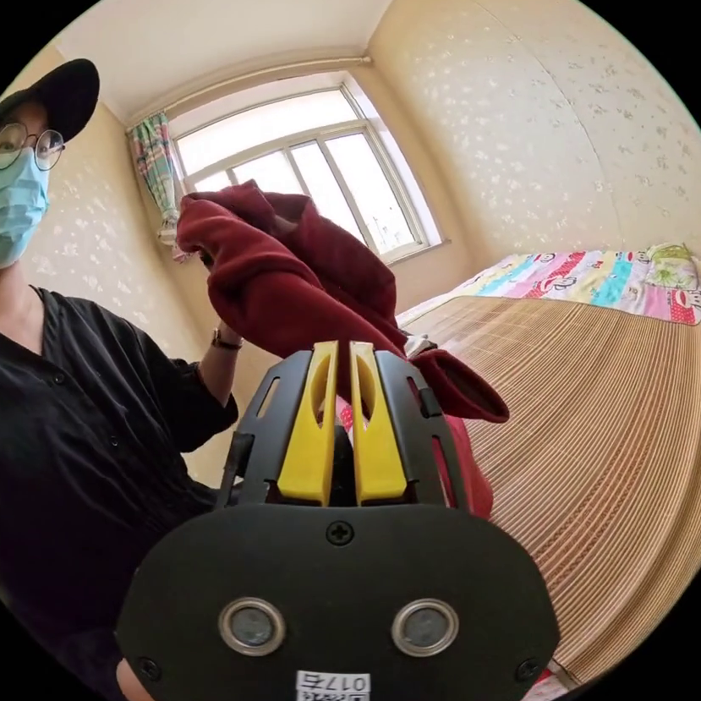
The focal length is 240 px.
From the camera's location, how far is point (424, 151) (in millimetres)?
1838

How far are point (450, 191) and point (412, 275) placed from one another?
98.8 cm

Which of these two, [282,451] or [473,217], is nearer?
[282,451]

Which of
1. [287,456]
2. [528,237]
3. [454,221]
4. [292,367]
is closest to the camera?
[287,456]

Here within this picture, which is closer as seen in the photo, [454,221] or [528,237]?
[528,237]

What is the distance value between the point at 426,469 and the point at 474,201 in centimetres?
244.4

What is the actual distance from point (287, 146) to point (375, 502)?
2.699 metres

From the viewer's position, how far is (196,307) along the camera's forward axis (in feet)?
5.767

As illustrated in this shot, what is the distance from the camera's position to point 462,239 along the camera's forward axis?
2083 mm

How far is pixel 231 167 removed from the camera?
1647 mm

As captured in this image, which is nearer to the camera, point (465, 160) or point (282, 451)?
point (282, 451)

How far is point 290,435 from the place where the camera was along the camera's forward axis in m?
0.073

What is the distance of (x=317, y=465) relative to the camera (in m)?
0.065

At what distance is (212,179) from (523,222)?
2702mm

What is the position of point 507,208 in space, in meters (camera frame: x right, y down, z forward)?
(1.287, -1.137, 1.475)

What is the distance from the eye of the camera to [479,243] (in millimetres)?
1954

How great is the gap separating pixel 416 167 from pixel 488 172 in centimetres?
73.4

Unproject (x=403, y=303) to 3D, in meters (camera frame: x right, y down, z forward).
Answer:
(0.491, -0.433, 2.115)

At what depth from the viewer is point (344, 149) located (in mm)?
1908

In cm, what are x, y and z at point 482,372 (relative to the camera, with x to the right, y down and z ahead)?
(40.5, 6.6, 66.3)

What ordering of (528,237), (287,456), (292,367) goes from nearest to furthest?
(287,456), (292,367), (528,237)

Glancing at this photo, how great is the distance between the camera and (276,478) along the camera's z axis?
2.39 inches

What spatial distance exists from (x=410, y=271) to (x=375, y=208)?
743mm
